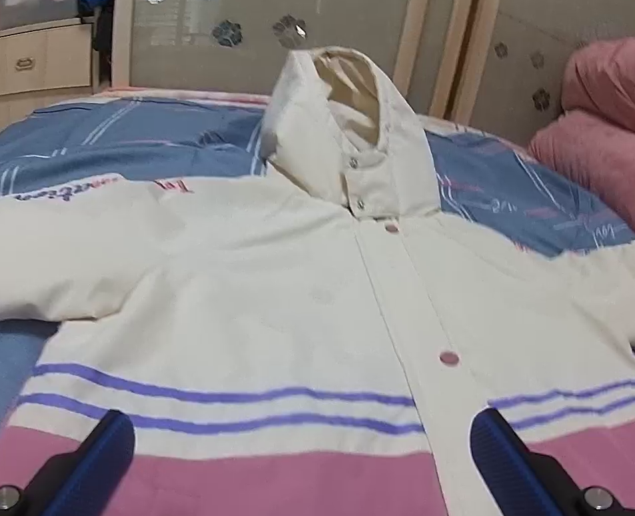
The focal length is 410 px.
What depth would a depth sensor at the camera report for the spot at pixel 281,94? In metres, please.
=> 0.53
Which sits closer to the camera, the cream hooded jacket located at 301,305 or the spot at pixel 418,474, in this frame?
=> spot at pixel 418,474
